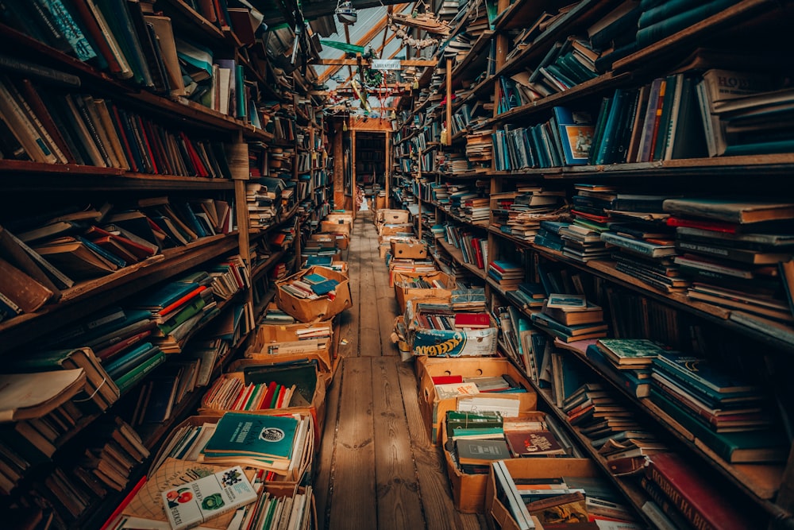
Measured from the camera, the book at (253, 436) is 50.0 in away.
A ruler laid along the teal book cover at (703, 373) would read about 8.8 in.
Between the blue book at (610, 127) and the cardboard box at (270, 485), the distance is 49.0 in.
